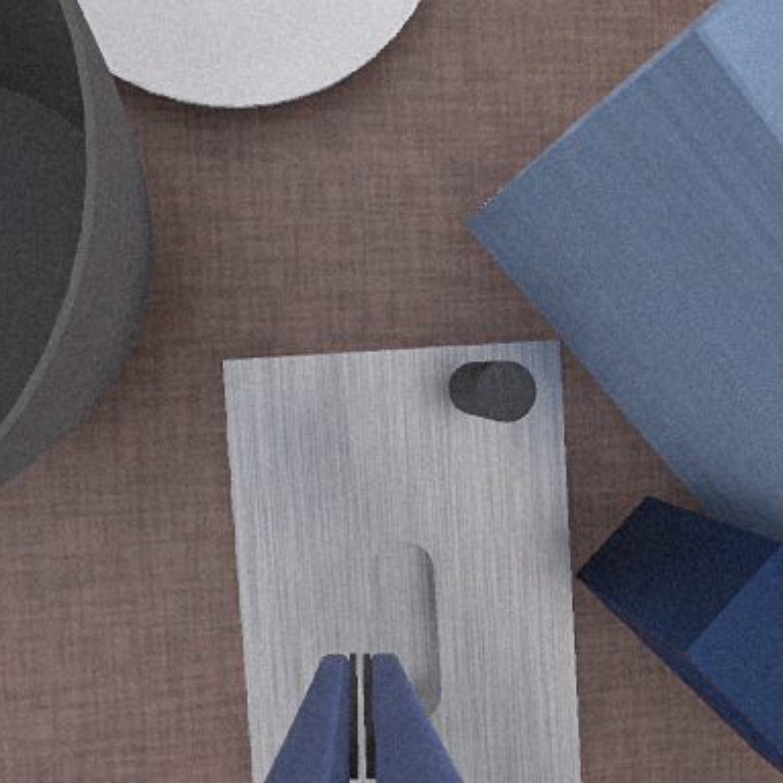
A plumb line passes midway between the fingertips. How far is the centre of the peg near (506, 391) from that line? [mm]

74

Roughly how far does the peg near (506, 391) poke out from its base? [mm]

32

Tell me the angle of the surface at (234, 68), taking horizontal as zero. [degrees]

4

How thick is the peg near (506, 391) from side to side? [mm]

19

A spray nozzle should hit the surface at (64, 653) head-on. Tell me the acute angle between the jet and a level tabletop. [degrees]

90

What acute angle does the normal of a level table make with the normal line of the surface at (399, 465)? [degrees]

0

